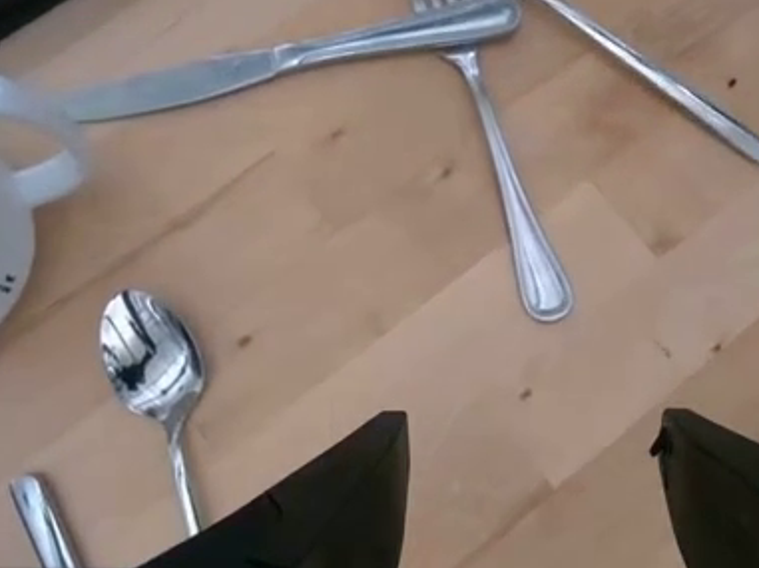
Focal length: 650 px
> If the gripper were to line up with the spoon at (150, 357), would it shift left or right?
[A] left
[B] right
A
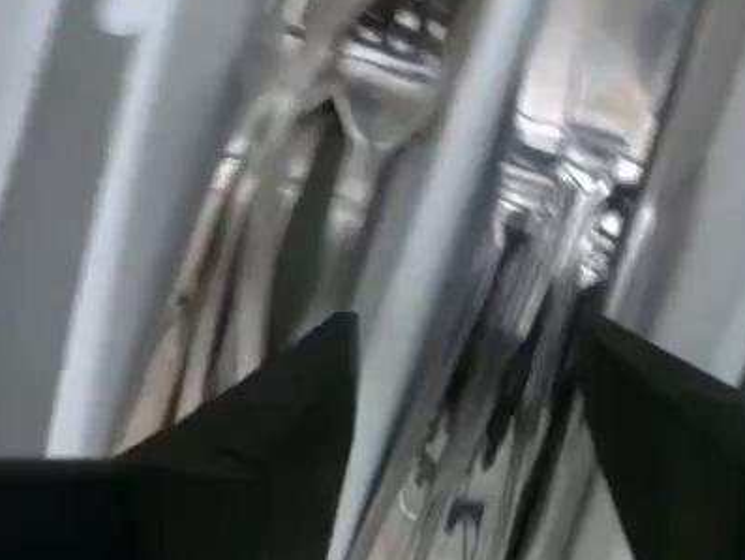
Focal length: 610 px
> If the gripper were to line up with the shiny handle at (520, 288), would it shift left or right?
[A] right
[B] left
A
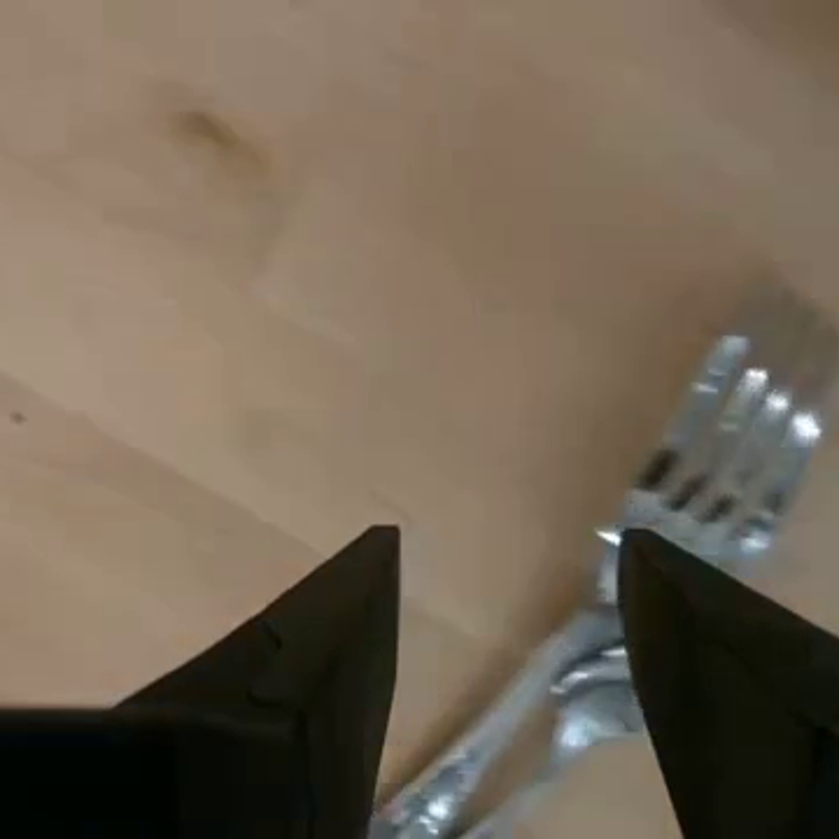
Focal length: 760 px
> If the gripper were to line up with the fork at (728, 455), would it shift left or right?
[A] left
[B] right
B
